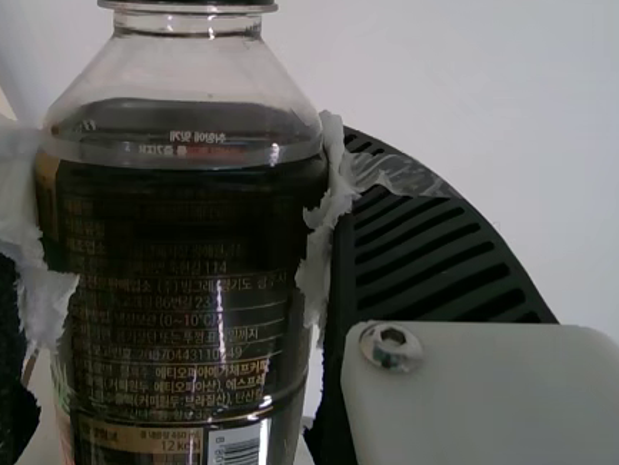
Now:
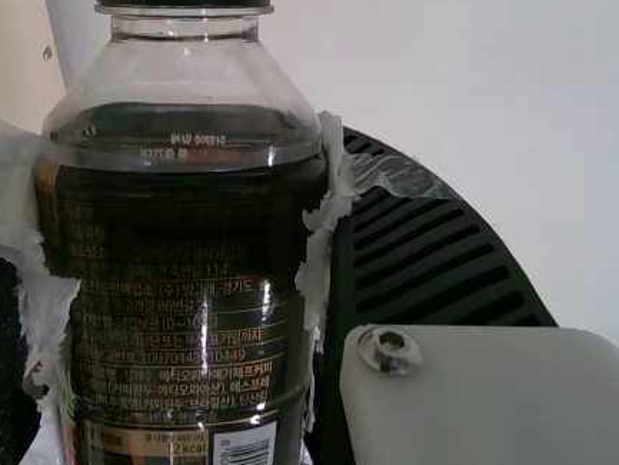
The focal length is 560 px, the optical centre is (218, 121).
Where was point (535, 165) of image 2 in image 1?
[493, 106]
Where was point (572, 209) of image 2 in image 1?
[539, 145]
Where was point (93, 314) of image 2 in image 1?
on the gripper
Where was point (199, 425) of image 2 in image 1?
moved
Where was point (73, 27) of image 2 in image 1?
[2, 38]
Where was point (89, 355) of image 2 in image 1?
on the gripper
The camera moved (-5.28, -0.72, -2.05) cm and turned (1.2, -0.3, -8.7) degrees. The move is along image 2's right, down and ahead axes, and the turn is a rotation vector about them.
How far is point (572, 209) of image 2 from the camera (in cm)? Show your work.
Same point in image 1: (539, 145)
Lens distortion: small
With the camera's turn undone = (539, 145) rotated by (-1.2, 0.3, 8.7) degrees = (535, 206)
Disparity in x = 535 - 572 = -37 px
Pixels from centre = 535 - 218 = 317 px
Depth = (focal length * move right - pixels from centre * move ahead) / disparity = (560 * (-5.28) - 317 * (-2.05)) / (-37) = (-2956.8 - (-649.85)) / (-37) = -2306.95 / (-37) = 62.3 cm
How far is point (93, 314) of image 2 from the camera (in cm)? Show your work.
Same point in image 1: it moves with the camera, so can't triangulate
Depth ≈ 9.6 cm
